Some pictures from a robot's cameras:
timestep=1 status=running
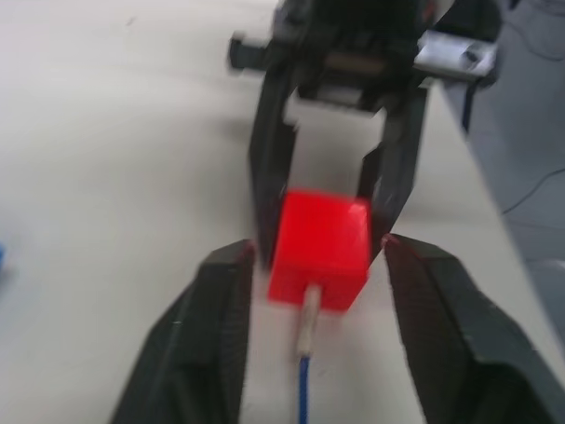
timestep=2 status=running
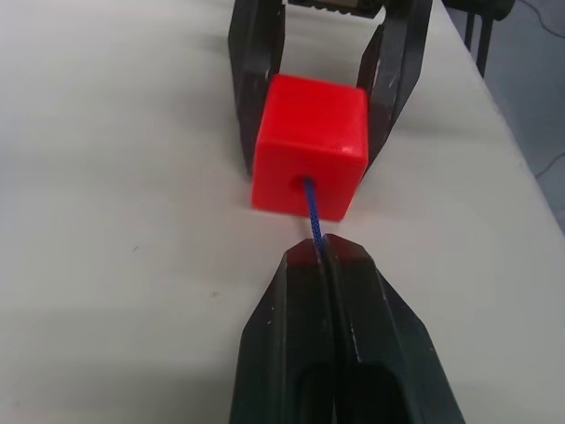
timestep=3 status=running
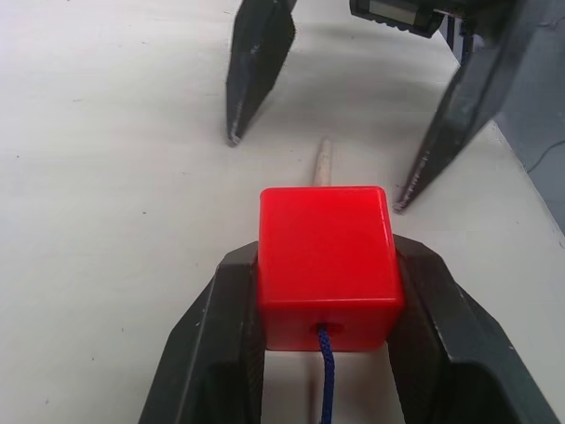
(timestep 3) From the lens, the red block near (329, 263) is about 76 millimetres away.
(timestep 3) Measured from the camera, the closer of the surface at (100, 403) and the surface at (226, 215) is the surface at (100, 403).
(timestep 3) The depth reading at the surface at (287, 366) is 90 millimetres.
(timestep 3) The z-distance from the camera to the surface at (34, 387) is 86 millimetres.
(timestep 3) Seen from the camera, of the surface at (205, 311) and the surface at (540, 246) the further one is the surface at (540, 246).
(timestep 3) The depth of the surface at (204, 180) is 128 millimetres.
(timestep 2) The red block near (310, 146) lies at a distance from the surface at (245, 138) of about 28 millimetres.
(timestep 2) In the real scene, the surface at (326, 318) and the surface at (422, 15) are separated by 98 millimetres, point to point.
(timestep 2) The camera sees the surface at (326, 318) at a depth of 63 millimetres.
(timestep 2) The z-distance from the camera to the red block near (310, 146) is 93 millimetres.
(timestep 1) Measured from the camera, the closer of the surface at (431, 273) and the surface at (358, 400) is the surface at (431, 273).
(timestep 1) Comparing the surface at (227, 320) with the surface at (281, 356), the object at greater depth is the surface at (281, 356).
